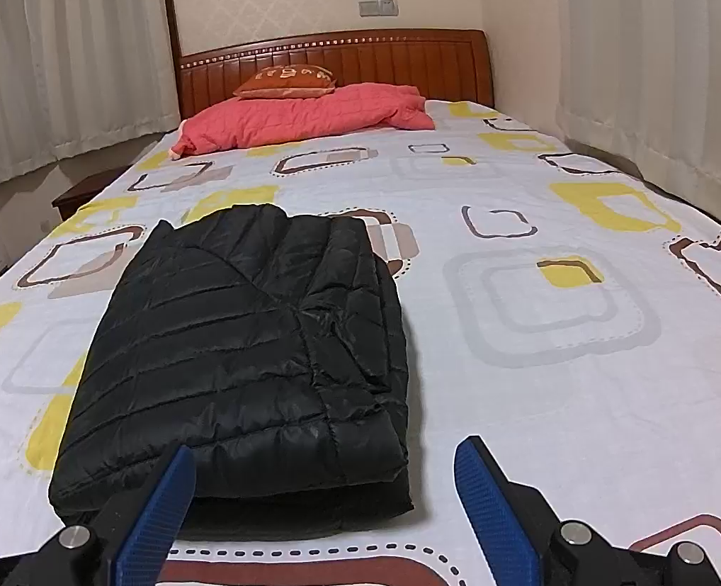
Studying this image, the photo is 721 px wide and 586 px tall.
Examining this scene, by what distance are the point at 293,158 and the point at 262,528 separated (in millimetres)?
1030

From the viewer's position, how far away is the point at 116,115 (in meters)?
1.671

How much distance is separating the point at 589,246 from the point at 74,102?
2068 millimetres

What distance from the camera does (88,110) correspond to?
1.601 meters

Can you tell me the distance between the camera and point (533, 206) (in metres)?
0.729

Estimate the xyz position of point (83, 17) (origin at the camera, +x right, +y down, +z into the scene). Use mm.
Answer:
(-1199, -1301, 1378)

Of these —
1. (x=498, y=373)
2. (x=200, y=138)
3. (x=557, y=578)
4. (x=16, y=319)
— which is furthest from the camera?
(x=200, y=138)

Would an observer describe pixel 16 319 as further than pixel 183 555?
Yes

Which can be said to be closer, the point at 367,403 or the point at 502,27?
the point at 367,403

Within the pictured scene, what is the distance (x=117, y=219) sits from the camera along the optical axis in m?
0.858

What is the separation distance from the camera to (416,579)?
0.225 metres

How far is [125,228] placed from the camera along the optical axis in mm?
797

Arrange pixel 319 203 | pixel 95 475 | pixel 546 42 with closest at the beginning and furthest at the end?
pixel 95 475 < pixel 319 203 < pixel 546 42

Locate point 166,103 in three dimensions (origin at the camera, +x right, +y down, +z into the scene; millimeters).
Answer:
(-818, -847, 1640)

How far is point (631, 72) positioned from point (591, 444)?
0.879 m

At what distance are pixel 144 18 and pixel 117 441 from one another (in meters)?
1.931

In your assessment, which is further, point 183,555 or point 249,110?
point 249,110

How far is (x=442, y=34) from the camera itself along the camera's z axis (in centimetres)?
167.7

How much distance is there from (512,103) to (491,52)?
30.8cm

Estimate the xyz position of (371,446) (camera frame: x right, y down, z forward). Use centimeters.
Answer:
(0.7, 8.3, 22.7)

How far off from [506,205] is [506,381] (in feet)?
1.486

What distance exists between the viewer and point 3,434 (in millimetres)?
313

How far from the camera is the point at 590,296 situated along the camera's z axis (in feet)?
1.564
